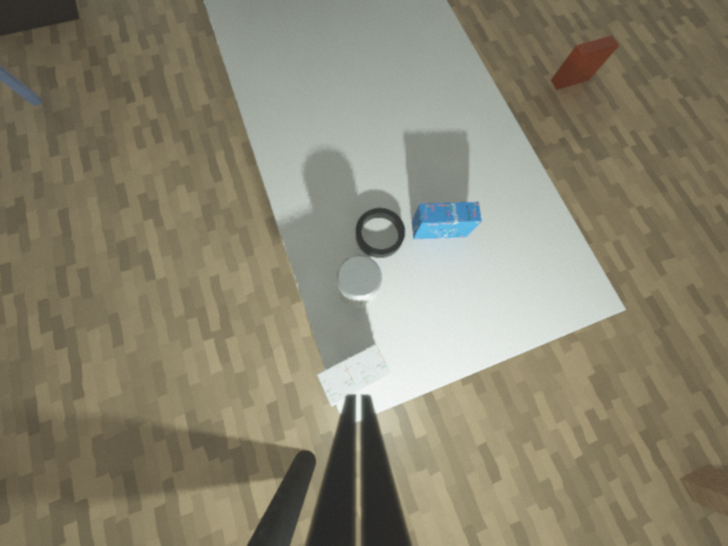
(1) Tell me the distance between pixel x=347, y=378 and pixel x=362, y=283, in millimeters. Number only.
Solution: 144
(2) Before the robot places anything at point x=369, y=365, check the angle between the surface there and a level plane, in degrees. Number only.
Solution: 0
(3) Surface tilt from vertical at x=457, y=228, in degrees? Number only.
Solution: 1
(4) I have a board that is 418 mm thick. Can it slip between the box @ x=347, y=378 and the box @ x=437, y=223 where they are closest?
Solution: No
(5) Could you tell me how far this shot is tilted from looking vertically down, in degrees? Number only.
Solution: 15
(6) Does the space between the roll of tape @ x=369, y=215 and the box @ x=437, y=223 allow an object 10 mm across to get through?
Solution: Yes
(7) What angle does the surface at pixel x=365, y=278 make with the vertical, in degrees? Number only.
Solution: 90
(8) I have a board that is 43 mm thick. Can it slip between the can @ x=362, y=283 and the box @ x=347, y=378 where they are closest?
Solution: Yes
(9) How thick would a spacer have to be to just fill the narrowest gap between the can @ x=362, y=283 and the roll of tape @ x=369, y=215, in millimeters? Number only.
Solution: 36
